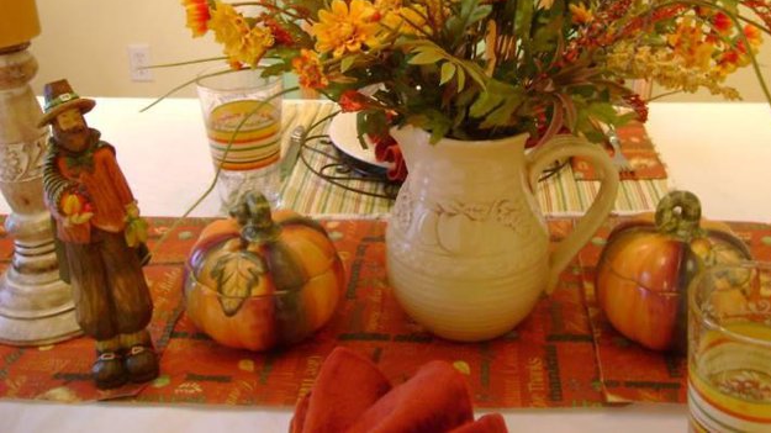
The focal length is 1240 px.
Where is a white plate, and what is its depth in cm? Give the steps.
Pixel: (350, 140)
Opposite edges: (333, 119), (384, 168)
Span in pixels = √((384 − 333)² + (168 − 119)²) = 71 px
Physical span ≈ 8.6 cm
Distance from the camera = focal length × physical span ÷ span in pixels = 1240 × 8.6 ÷ 71 = 150.2 cm
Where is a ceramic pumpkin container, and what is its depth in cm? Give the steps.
Pixel: (262, 278)
Opposite edges: (184, 292), (342, 263)
Span in pixels = √((342 − 184)² + (292 − 263)²) = 161 px
Physical span ≈ 14.1 cm
Distance from the camera = focal length × physical span ÷ span in pixels = 1240 × 14.1 ÷ 161 = 108.6 cm
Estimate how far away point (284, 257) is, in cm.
109.1
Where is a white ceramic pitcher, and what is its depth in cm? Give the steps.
Pixel: (480, 231)
Opposite edges: (406, 310), (571, 137)
Span in pixels = √((571 − 406)² + (310 − 137)²) = 239 px
Physical span ≈ 20.8 cm
Distance from the camera = focal length × physical span ÷ span in pixels = 1240 × 20.8 ÷ 239 = 107.9 cm
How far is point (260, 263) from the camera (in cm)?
108.3
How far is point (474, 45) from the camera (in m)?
1.04
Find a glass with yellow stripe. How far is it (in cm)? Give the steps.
Pixel: (243, 131)
Opposite edges: (235, 70), (251, 190)
Span in pixels = √((251 − 235)² + (190 − 70)²) = 121 px
Physical span ≈ 13.2 cm
Distance from the camera = focal length × physical span ÷ span in pixels = 1240 × 13.2 ÷ 121 = 135.3 cm
